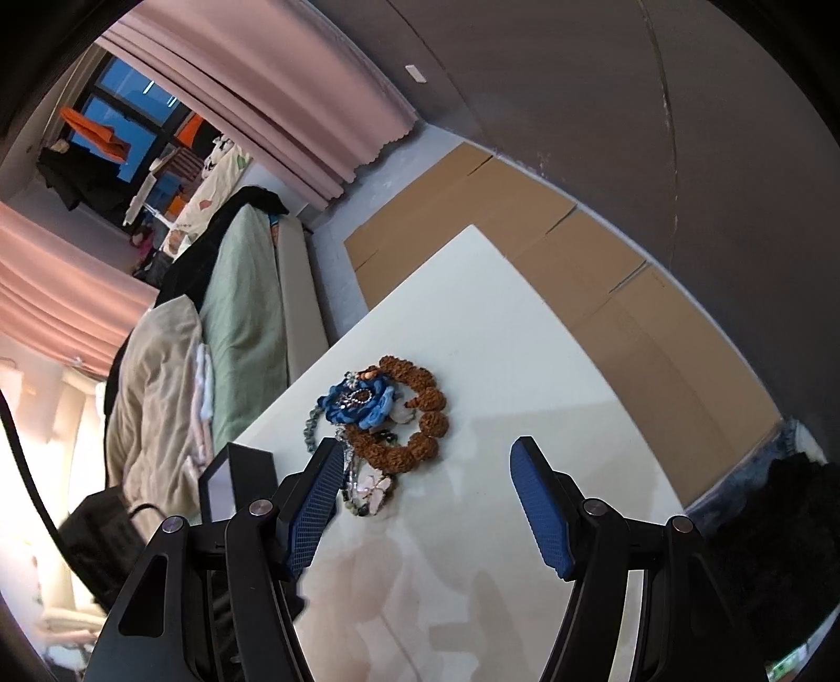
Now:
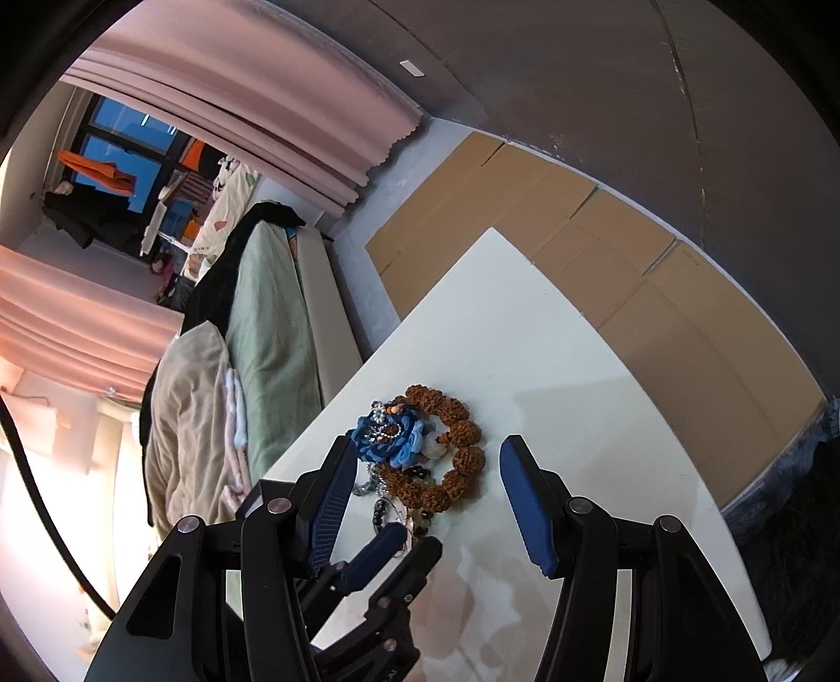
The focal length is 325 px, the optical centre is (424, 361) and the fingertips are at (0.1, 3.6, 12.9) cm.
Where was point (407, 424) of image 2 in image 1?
[378, 387]
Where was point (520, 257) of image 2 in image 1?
[497, 255]
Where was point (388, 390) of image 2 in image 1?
[360, 362]
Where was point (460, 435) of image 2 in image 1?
[427, 399]
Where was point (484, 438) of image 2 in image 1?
[449, 406]
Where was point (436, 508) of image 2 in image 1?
[401, 466]
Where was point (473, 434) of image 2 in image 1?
[439, 399]
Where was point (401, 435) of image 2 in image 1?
[372, 399]
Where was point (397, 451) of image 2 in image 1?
[367, 413]
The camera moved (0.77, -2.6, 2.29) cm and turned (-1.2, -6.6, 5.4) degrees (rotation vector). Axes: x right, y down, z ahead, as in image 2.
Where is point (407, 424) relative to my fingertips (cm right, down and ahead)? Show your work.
In image 1: (378, 387)
Lens distortion: small
Without the rotation = (378, 387) rotated by (1.2, 6.6, -5.4) degrees = (418, 382)
Parallax in y = 382 - 424 = -42 px
Pixels from centre = 382 - 361 = 21 px
Depth = (focal length · move down - pixels from centre · move ahead) / parallax = (325 · (-2.6) - 21 · 2.29) / (-42) = (-845 - 48.09) / (-42) = -893.09 / (-42) = 21.3 cm
Right of the camera = (x - centre x) · depth / focal length = (407 - 424) · 21.3 / 325 = -1.1 cm
Down from the camera = (y - centre y) · depth / focal length = (424 - 361) · 21.3 / 325 = 4.1 cm
Offset = (right, down, depth) - fingertips = (-1.1, 4.1, 21.3) - (0.1, 3.6, 12.9) = (-1.2, 0.5, 8.4) cm
Is that point where the fingertips would close? no
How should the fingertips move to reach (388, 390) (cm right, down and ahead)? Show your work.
In image 1: (360, 362)
Lens distortion: small
Without the rotation = (360, 362) rotated by (1.2, 6.6, -5.4) degrees = (398, 359)
Parallax in y = 359 - 390 = -31 px
Pixels from centre = 359 - 361 = -2 px
Depth = (focal length · move down - pixels from centre · move ahead) / parallax = (325 · (-2.6) - (-2) · 2.29) / (-31) = (-845 - (-4.58)) / (-31) = -840.42 / (-31) = 27.1 cm
Right of the camera = (x - centre x) · depth / focal length = (388 - 424) · 27.1 / 325 = -3.0 cm
Down from the camera = (y - centre y) · depth / focal length = (390 - 361) · 27.1 / 325 = 2.4 cm
Offset = (right, down, depth) - fingertips = (-3.0, 2.4, 27.1) - (0.1, 3.6, 12.9) = (-3.1, -1.2, 14.2) cm
Is that point where the fingertips would close? no
